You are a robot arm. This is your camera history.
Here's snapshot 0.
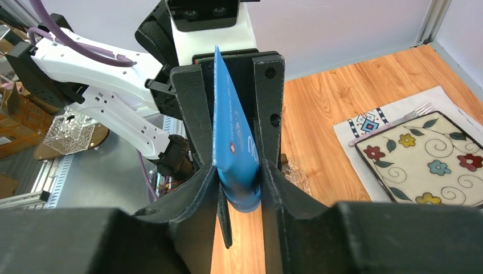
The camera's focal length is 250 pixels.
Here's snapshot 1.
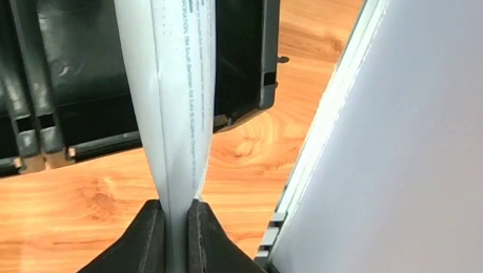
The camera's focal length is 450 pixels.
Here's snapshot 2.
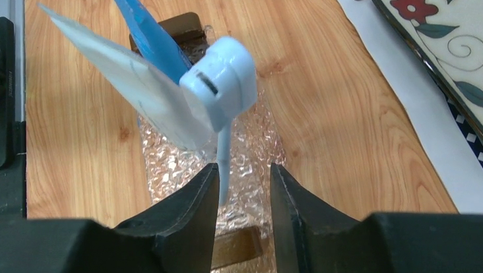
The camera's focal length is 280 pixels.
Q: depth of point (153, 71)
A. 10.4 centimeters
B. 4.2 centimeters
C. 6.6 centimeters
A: A.
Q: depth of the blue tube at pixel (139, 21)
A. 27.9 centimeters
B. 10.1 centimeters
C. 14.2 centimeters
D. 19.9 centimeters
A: C.
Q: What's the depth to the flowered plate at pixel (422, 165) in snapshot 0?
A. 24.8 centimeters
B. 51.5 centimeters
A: B.
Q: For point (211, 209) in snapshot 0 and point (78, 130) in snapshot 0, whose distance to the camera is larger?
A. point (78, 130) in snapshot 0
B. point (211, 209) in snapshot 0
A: A.
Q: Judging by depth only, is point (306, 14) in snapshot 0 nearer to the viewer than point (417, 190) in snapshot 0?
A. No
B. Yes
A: A.
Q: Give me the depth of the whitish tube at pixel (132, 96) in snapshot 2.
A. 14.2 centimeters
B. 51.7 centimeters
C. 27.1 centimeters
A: A.
